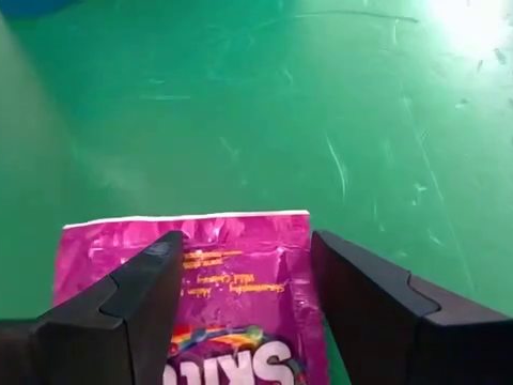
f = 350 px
<question>Across and up/down, how far is the magenta candy packet near <241, 235> from where the TCP is pointing? In centimeters, please.</question>
<answer>left: 0.5 centimetres; up: 0.4 centimetres</answer>
<question>Camera distance of the magenta candy packet near <241, 235>? In centimeters, please.</question>
<answer>about 11.0 centimetres</answer>
